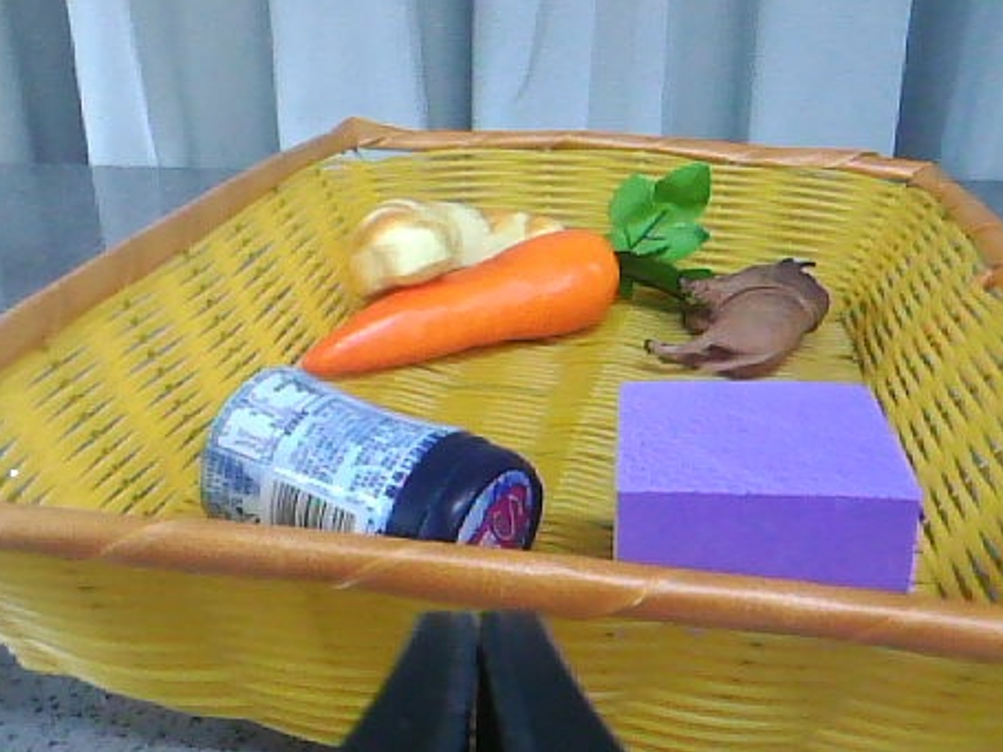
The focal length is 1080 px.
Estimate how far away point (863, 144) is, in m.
0.703
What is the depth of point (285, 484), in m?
0.268
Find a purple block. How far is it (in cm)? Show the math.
Location: (770, 479)
Edge pixels: (619, 469), (918, 490)
Size in pixels = sqrt((918 - 619)^2 + (490 - 469)^2) = 300 px
Physical size: about 5.9 cm
Depth = focal length * physical size / size in pixels = 1080 * 5.9 / 300 = 21.2 cm
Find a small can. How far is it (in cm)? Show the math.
Location: (298, 453)
Edge pixels: (209, 438), (534, 473)
Size in pixels = sqrt((534 - 209)^2 + (473 - 438)^2) = 327 px
Physical size: about 8.3 cm
Depth = focal length * physical size / size in pixels = 1080 * 8.3 / 327 = 27.4 cm
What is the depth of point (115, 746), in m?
0.254
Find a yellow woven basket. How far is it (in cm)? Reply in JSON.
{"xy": [25, 473], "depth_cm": 26.6}
